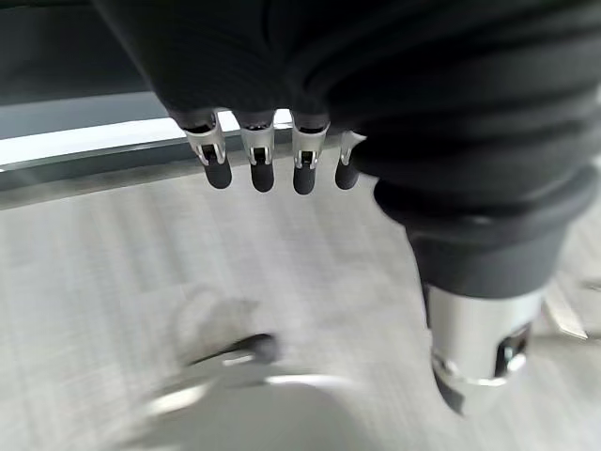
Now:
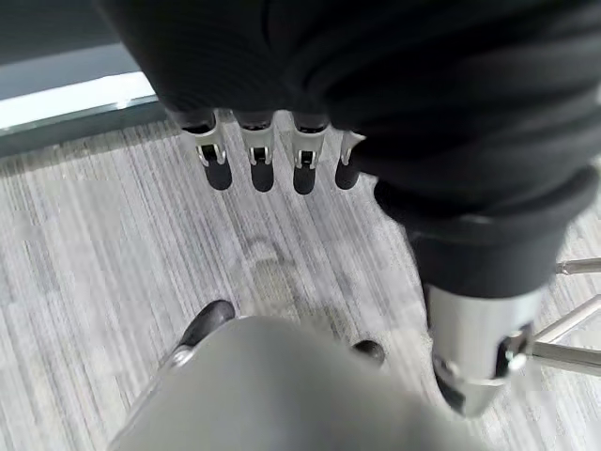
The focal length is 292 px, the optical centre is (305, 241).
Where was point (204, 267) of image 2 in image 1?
[317, 263]
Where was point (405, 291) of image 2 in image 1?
hidden
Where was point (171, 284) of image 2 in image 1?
[291, 275]
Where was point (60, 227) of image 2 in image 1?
[203, 219]
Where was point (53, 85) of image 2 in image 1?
hidden
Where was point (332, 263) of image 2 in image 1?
hidden
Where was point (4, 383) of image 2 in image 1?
[146, 354]
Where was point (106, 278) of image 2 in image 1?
[239, 266]
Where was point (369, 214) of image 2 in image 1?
hidden
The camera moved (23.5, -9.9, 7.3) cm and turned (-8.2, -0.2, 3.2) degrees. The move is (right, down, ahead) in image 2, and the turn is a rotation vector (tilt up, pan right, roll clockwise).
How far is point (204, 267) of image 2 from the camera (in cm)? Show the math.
Same point in image 1: (317, 263)
Lens distortion: small
Corrected for the turn = (317, 263) rotated by (8.2, 0.2, -3.2) degrees = (318, 220)
Parallax in x = 318 − 204 = 114 px
Pixels from centre = 318 − 305 = 13 px
Depth = (focal length × move right − pixels from centre × move ahead) / parallax = (292 × 23.5 − 13 × 7.3) / 114 = (6862 − 94.9) / 114 = 6767.1 / 114 = 59.4 cm
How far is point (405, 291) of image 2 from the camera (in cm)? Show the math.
Same point in image 1: hidden, so can't triangulate
Estimated depth ≈ 67.6 cm
